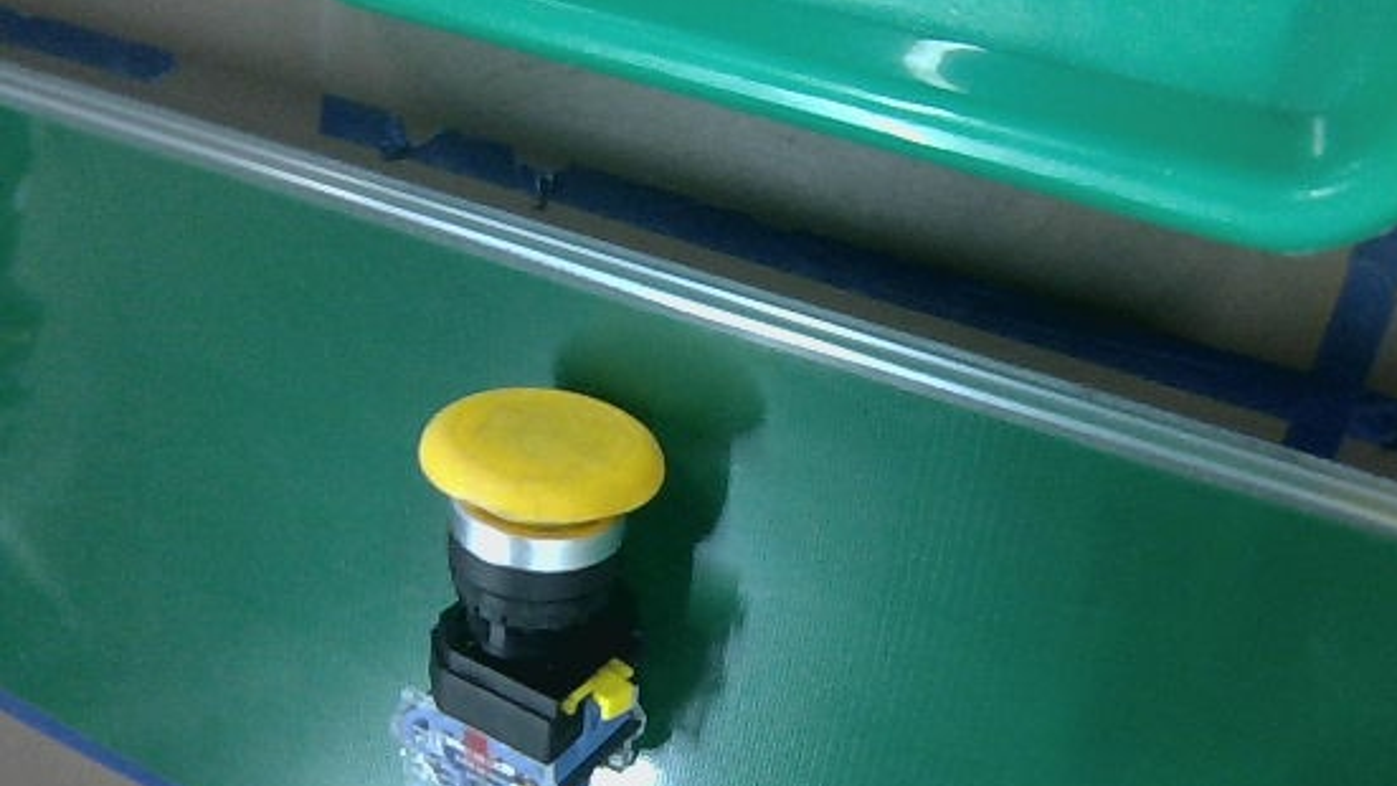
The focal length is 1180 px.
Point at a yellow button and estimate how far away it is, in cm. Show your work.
Location: (538, 457)
Edges: (419, 457), (663, 457)
Size in the image = 663 − 419 = 244 px
Physical size ≈ 4.0 cm
Depth = focal length × physical size ÷ size in the image = 1180 × 4.0 ÷ 244 = 19.3 cm
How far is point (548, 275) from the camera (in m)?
0.207
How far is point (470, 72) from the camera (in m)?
0.277
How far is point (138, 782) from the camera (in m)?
0.416
